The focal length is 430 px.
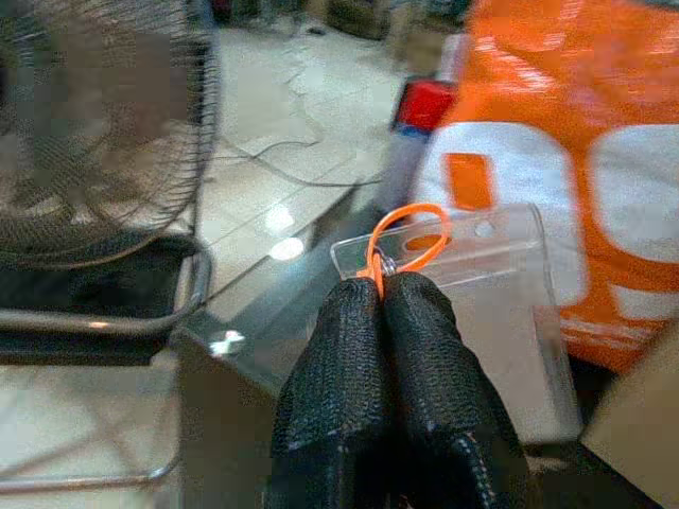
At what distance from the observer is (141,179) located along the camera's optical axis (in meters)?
0.53

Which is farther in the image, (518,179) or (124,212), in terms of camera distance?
(124,212)

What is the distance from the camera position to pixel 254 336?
0.43 metres

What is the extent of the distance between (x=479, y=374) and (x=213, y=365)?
1.261 feet

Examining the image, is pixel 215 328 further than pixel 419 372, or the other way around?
pixel 215 328

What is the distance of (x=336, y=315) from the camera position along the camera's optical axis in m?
0.07

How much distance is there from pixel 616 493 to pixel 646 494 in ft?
0.09

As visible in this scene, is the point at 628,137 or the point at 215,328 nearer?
the point at 628,137

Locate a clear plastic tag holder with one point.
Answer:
(500, 308)

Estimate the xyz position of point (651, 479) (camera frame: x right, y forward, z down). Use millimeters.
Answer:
(270, 370, 198)

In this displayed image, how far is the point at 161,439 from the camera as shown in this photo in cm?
85.9

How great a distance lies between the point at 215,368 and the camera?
0.41 meters

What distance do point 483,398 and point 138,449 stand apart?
953 mm

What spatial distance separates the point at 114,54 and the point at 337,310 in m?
0.52

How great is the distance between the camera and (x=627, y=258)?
1.306 feet

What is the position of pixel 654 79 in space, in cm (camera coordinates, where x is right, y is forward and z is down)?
(24.9, 33.6, -13.6)

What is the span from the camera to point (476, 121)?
42.3cm

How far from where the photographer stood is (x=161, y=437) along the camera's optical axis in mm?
863
